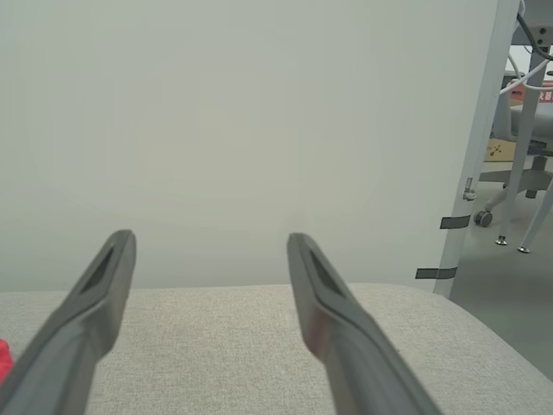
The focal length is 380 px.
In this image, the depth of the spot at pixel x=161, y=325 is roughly 38.1cm.
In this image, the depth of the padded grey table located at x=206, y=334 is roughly 37.4cm.
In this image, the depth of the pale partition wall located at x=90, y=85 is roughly 52.2cm.
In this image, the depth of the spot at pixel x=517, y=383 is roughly 37.4cm.
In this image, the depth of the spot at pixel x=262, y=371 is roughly 33.6cm.
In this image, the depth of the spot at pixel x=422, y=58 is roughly 55.9cm.
